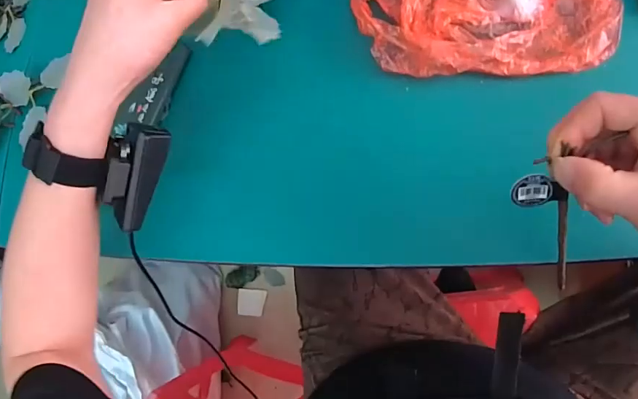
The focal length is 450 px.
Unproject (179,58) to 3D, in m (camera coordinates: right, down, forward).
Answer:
(-0.130, -0.130, 0.389)

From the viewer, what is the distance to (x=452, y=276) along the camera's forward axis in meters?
0.848

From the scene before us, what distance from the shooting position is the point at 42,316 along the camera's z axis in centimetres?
25.3

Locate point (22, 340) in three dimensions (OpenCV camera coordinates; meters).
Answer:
(-0.212, 0.102, 0.258)

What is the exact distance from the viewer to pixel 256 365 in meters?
1.068

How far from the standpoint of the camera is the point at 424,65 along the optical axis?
0.319m

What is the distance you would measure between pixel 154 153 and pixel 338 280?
328mm

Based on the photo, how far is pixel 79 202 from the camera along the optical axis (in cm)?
26.1

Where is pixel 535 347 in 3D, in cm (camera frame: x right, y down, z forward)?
(27.9, 19.4, 50.9)

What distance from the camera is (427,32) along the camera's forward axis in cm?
33.1

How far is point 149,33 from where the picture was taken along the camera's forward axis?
0.789ft

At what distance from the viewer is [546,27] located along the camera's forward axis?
1.027 ft

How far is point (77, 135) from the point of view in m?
0.237
